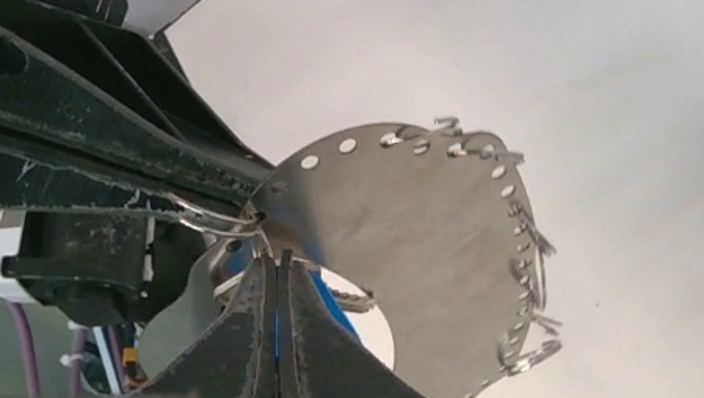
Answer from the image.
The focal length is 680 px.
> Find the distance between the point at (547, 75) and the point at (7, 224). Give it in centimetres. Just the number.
34.7
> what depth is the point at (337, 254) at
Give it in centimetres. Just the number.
17.0
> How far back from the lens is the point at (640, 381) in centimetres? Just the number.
36.5
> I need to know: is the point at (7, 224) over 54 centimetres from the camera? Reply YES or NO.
NO
